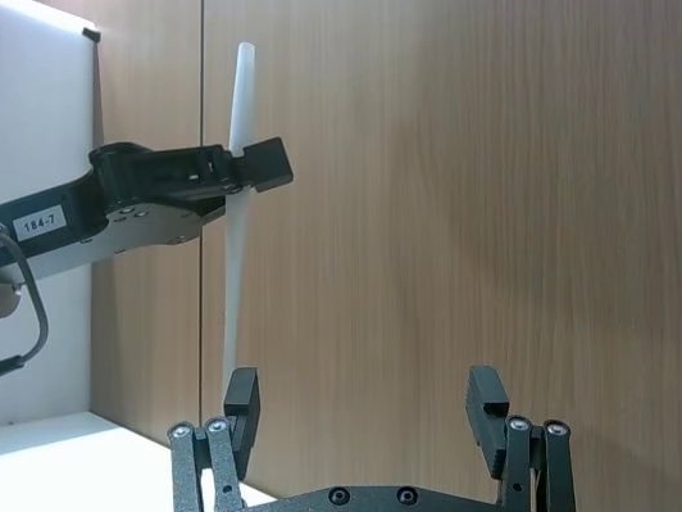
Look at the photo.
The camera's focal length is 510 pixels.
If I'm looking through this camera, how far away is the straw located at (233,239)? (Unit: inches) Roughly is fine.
9 inches
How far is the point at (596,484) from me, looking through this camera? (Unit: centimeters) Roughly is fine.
31 centimeters
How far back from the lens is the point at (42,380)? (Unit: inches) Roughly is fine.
30 inches
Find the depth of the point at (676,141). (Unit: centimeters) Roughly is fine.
29 centimeters
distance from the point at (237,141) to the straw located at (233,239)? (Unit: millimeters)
45 millimeters
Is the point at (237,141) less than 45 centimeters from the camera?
yes
